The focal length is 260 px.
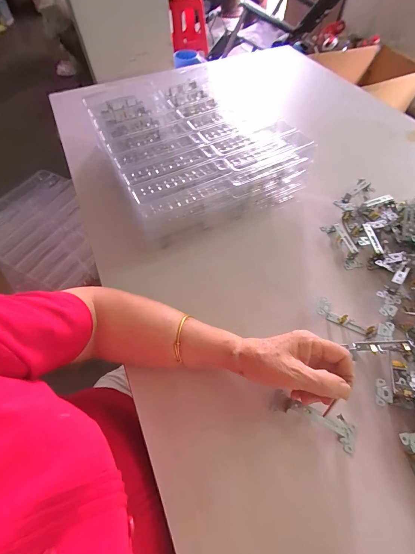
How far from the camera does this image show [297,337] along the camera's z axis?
309 millimetres

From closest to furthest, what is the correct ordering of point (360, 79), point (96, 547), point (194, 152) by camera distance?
point (96, 547) → point (194, 152) → point (360, 79)

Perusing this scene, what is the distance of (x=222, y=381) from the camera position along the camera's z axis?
0.378 meters

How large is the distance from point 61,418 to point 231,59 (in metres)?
1.308

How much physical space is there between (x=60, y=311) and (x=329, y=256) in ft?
1.429

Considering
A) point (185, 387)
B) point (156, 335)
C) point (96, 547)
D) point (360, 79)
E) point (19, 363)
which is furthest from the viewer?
point (360, 79)

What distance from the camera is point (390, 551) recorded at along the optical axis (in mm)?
290

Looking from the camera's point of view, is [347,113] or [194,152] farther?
[347,113]

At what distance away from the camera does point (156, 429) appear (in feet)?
1.171

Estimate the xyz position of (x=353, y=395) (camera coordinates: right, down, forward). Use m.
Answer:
(0.190, 0.154, 0.344)

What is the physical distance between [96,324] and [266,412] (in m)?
0.251

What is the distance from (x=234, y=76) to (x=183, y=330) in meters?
1.199

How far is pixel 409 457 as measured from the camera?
317 mm

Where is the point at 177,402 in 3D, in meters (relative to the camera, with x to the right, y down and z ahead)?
(-0.042, 0.174, 0.371)

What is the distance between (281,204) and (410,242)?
0.798 feet

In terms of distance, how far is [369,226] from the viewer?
486 mm

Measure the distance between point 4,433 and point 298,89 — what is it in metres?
1.290

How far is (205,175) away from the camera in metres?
0.477

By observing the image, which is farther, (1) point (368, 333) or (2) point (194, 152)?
(2) point (194, 152)

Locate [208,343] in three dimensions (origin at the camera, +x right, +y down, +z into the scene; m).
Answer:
(0.001, 0.084, 0.333)

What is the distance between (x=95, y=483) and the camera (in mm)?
217

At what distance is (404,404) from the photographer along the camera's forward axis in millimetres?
346

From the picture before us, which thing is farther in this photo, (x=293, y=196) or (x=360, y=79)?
(x=360, y=79)
